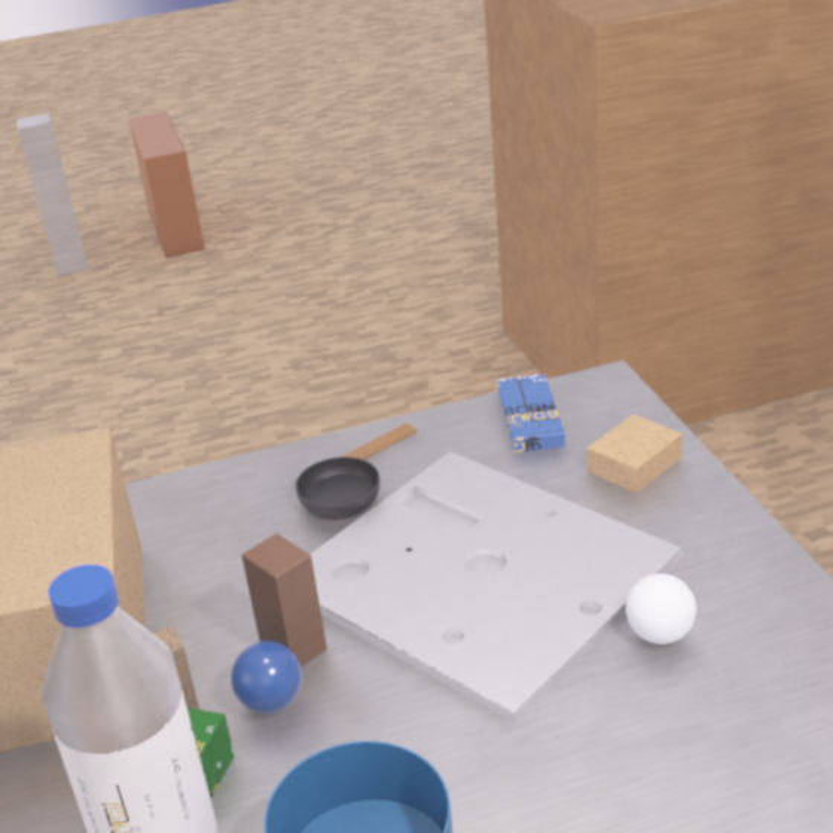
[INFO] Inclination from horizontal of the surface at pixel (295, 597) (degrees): 90
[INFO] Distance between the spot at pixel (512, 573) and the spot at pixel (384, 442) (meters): 0.20
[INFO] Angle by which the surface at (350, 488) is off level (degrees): 0
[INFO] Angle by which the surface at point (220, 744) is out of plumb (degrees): 0
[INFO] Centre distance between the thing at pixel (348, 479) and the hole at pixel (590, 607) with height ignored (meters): 0.23
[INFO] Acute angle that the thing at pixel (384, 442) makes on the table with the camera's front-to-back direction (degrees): 54
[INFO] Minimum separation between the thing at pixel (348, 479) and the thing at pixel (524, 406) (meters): 0.11
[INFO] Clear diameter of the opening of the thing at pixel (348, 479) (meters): 0.06
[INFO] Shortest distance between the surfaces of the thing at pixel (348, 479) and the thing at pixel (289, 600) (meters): 0.11
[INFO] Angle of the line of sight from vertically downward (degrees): 57
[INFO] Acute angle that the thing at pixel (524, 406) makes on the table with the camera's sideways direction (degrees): 85
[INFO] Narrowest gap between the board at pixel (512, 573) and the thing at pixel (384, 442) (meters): 0.05
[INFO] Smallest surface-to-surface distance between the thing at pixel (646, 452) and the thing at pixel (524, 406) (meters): 0.03
